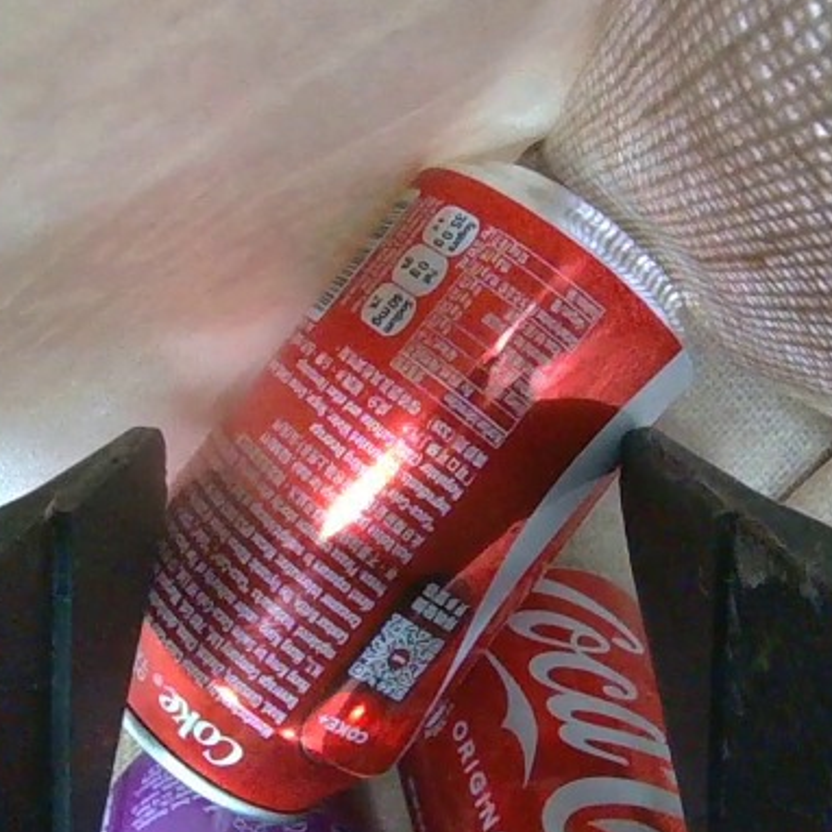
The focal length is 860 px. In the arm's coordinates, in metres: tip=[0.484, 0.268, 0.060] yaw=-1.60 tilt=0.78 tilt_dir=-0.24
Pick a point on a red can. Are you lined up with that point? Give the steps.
Red can: at (412, 458)
Where the gripper would land if it went straight down: (393, 446)
Offset right in the image ~ 0.000 m
Offset up in the image ~ 0.003 m
Image right, in the arm's axes = (cos(yaw), sin(yaw)) = (cos(-1.60), sin(-1.60)) = (-0.029, -1.000)
Image up, in the arm's axes = (-sin(yaw), cos(yaw)) = (1.000, -0.029)
Move = offset right * image right + offset up * image up = 0.000 * (-0.029, -1.000) + 0.003 * (1.000, -0.029) = (0.003, 0.000) m
Goal = tip + move = (0.484, 0.268) + (0.003, 0.000) = (0.487, 0.268) m
Length of the move = sqrt(0.003**2 + 0.000**2) = 0.003 m
Lined up (within 0.02 m)? 0.003 < 0.02, so yes
